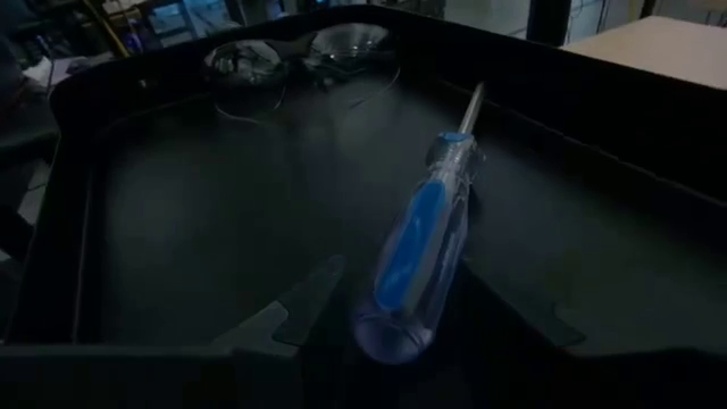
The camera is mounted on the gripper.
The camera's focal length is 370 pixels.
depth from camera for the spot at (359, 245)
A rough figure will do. 14 cm.
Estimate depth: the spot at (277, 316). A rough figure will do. 7 cm.
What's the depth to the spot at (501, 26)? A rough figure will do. 314 cm.
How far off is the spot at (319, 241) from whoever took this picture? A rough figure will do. 15 cm.
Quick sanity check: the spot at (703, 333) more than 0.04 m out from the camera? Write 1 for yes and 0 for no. 1
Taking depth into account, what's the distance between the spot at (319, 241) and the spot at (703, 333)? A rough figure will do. 12 cm.
